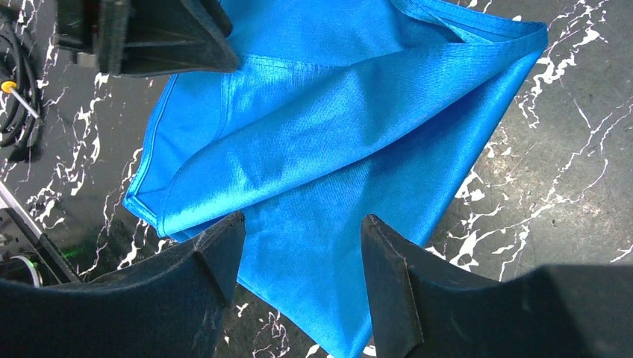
Side offset from my fingertips to the cloth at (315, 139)? Answer in cm.
Answer:
right: 0.8 centimeters
In the approach direction, what's the distance between the fingertips and the cloth? Answer in cm.
Answer:
7.0 centimeters
